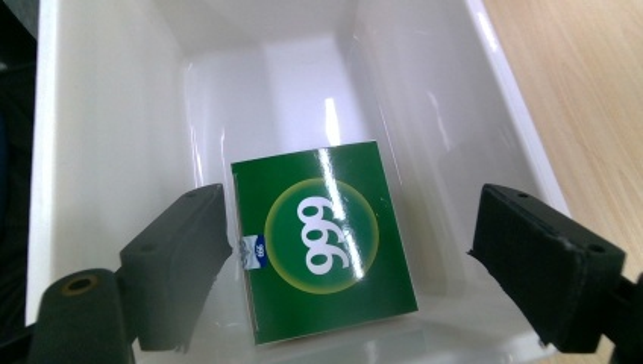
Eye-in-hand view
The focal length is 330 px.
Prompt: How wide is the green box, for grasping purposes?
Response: The green box measures 7.3 centimetres across.

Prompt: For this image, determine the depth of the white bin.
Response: The camera is separated from the white bin by 26.2 centimetres.

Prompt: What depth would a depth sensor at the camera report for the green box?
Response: The distance from the camera to the green box comes out to 14.8 centimetres.

